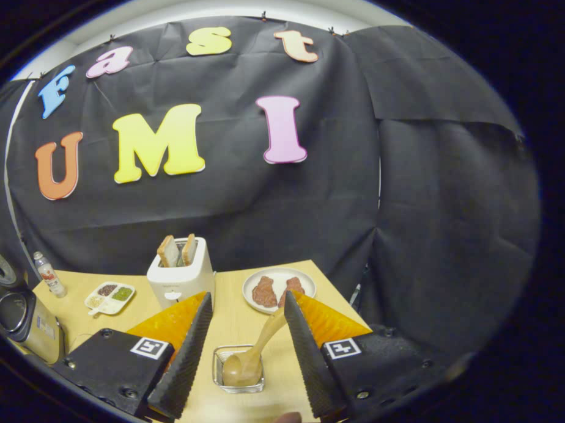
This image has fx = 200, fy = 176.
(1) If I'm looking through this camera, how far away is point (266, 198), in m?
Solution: Estimated at 0.733 m.
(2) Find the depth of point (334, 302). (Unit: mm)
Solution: Its depth is about 455 mm.
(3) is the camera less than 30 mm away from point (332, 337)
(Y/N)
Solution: N
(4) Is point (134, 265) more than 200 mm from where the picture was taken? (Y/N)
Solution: Y
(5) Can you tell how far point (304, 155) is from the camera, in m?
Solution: 0.744 m from the camera.
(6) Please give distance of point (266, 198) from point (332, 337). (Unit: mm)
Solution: Roughly 672 mm in a straight line.
